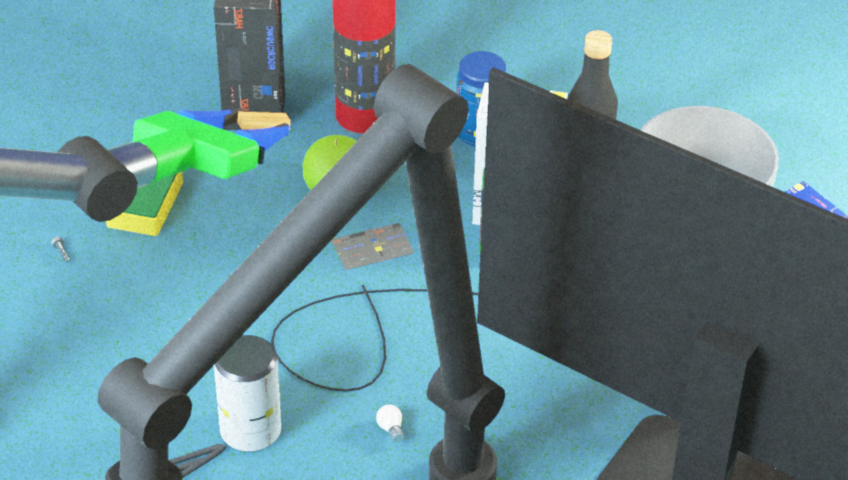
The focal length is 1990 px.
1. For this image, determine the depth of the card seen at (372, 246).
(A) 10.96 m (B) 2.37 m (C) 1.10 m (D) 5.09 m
B
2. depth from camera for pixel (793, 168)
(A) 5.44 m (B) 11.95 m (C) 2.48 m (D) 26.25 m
C
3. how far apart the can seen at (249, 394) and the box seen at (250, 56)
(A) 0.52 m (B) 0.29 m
A
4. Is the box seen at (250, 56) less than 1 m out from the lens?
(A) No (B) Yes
A
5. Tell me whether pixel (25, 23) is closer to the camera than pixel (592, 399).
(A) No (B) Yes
A
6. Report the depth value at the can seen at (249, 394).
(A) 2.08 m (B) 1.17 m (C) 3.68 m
A
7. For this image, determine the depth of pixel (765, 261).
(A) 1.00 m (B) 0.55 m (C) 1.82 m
C
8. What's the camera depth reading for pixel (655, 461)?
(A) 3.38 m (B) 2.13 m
B
